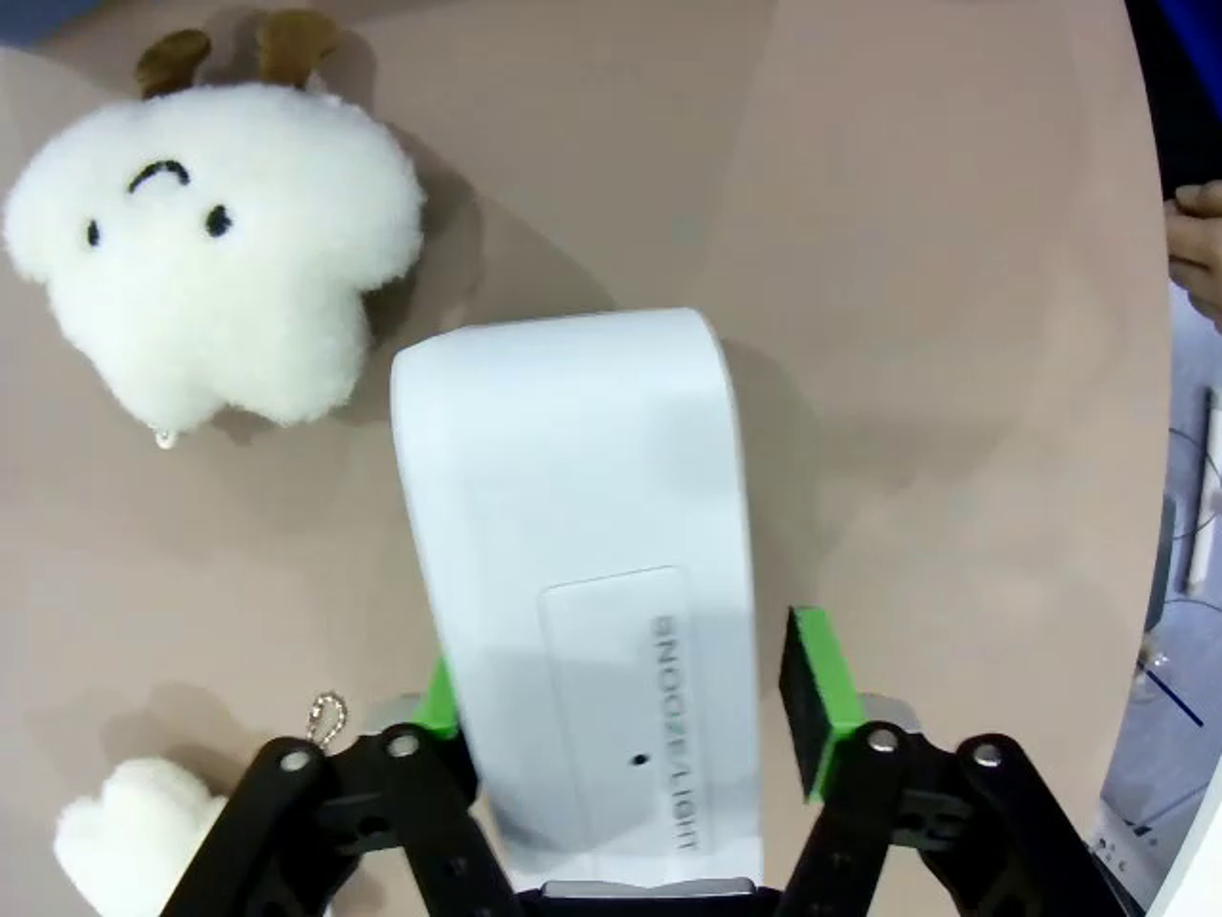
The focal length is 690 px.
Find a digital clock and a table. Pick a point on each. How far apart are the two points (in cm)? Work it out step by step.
Digital clock: at (575, 554), depth ≈ 9.9 cm
Table: at (917, 287), depth ≈ 16.0 cm
Gap in the image plane ≈ 10.1 cm
Depth gap = 16.0 - 9.9 = 6.1 cm
Total distance = √(gap in the image plane² + depth gap²) = √(10.1² + 6.1²) = 11.8 cm
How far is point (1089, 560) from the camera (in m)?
0.183
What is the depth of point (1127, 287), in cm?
16.3
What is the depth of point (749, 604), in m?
0.103
